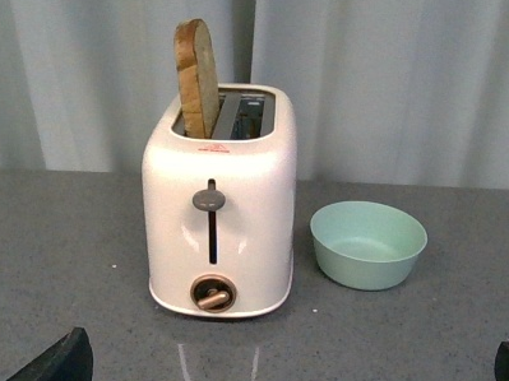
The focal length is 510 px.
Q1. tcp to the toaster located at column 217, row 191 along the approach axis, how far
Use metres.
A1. 0.267 metres

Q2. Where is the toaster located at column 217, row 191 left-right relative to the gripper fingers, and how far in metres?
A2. left by 0.028 metres

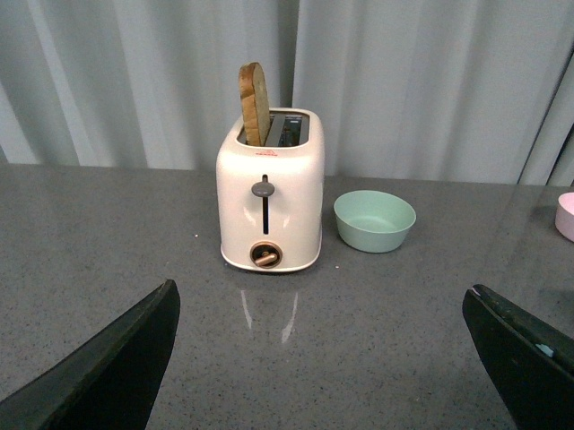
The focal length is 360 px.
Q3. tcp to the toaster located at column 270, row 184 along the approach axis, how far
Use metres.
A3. 0.269 metres

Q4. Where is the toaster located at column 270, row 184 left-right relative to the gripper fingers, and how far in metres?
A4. left by 0.025 metres

